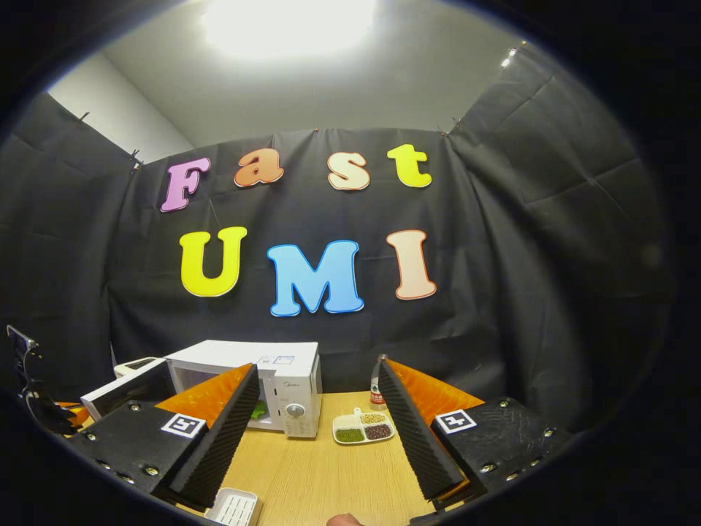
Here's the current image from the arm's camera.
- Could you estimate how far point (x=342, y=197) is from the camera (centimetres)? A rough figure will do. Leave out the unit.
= 95
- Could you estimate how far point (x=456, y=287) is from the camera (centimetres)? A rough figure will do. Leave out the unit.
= 88
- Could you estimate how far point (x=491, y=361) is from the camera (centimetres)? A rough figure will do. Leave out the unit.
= 76
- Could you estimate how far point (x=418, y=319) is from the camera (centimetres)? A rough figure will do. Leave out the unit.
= 85
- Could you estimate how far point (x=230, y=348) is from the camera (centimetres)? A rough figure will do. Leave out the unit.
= 63
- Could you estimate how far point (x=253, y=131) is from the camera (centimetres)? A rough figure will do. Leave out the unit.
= 212
